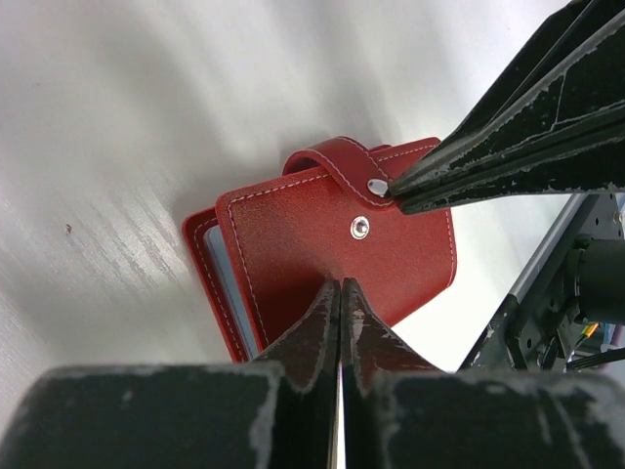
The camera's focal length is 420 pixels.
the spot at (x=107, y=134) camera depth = 129 millimeters.
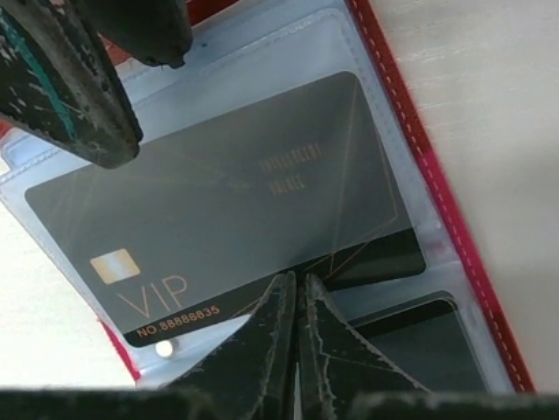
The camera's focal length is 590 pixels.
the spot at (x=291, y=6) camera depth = 132 millimeters.
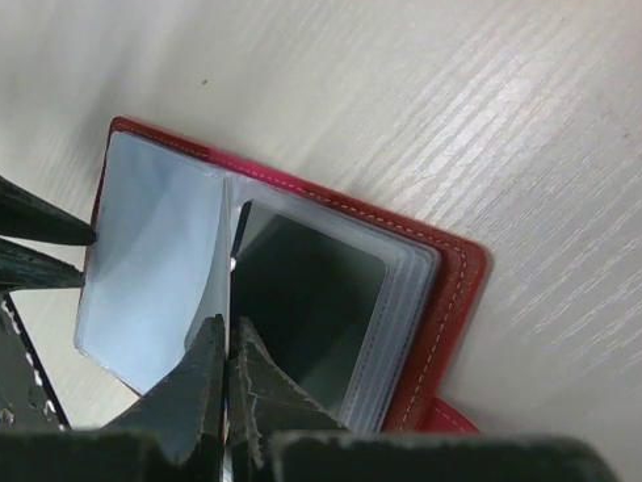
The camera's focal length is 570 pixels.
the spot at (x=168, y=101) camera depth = 213 millimeters.
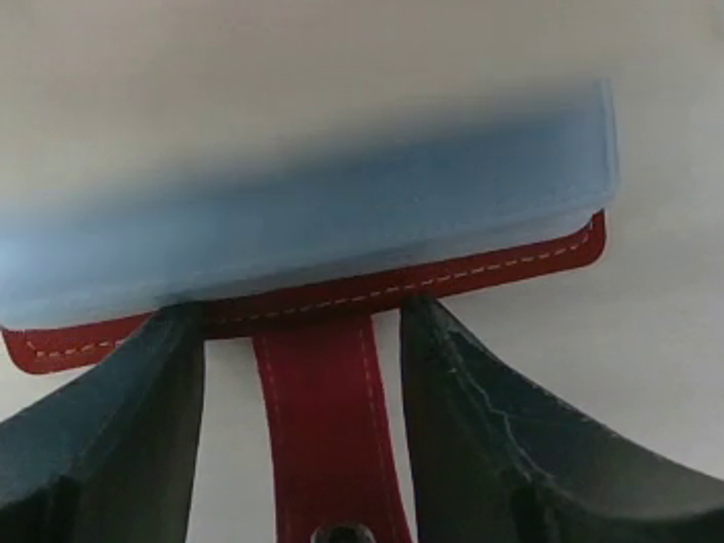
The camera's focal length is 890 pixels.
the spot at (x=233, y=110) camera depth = 122 millimeters.
